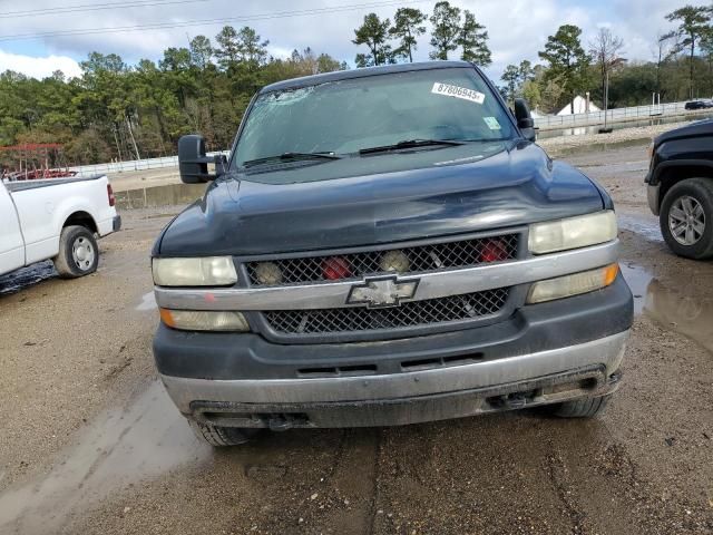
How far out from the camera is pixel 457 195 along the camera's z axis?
7.21ft

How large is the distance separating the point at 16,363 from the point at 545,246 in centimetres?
439

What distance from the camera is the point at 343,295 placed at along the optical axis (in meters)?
2.16

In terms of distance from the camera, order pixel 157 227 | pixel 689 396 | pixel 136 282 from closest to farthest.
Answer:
pixel 689 396
pixel 136 282
pixel 157 227

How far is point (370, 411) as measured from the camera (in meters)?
2.23

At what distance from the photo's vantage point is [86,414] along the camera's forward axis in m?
3.62

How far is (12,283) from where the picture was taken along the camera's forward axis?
306 inches

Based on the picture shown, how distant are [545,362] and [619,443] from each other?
36.6 inches

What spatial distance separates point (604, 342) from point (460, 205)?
779 mm

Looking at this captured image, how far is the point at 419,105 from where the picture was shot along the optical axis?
3.54 metres

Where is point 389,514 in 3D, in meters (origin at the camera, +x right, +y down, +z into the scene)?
(0.14, 1.03, 2.36)

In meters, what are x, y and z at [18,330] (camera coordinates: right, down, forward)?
(-3.34, 0.62, 5.56)

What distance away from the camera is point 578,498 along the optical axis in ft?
7.72

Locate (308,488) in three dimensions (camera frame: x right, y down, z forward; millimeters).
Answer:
(-223, 1016, 2588)

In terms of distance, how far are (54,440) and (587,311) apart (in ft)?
9.94

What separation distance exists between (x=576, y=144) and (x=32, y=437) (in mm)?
25984

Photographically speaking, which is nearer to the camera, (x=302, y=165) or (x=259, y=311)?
(x=259, y=311)

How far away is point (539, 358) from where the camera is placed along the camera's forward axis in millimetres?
2137

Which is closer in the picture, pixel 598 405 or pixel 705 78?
pixel 598 405

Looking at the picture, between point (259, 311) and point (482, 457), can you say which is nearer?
point (259, 311)

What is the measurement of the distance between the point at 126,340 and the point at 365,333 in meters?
3.44

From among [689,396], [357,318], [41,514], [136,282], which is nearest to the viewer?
[357,318]

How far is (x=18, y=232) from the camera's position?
6531mm
